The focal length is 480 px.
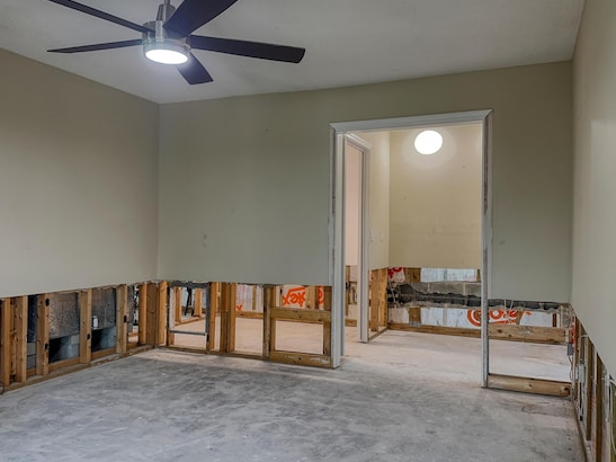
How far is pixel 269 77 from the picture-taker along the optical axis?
4360mm

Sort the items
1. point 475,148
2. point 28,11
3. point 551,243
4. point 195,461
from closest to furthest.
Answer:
point 195,461, point 28,11, point 551,243, point 475,148

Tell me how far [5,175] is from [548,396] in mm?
4702

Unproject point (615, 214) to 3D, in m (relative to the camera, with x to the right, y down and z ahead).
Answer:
(1.17, -0.06, 1.77)

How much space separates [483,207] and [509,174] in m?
0.35

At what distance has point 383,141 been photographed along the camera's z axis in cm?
629

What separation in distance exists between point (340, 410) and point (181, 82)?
327 centimetres

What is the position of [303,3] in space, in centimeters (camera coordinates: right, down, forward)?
(-3, -141, 296)

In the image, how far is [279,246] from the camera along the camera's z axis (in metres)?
4.85

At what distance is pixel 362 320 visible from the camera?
576 cm

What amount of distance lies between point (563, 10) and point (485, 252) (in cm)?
192

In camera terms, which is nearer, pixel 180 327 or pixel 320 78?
pixel 320 78

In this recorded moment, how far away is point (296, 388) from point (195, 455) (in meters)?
1.35

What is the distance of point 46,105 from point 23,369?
223 cm

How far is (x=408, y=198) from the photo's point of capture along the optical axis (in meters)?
6.41

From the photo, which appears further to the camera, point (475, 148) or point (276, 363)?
point (475, 148)

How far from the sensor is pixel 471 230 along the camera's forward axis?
6.05 metres

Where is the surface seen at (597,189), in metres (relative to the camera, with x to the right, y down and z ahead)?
(1.40, -0.20, 2.24)

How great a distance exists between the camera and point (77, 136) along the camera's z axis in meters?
4.47

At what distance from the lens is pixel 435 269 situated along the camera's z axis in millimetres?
6305

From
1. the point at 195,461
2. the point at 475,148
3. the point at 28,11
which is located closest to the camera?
the point at 195,461

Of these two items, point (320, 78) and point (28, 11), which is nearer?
point (28, 11)

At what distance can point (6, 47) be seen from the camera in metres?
3.83
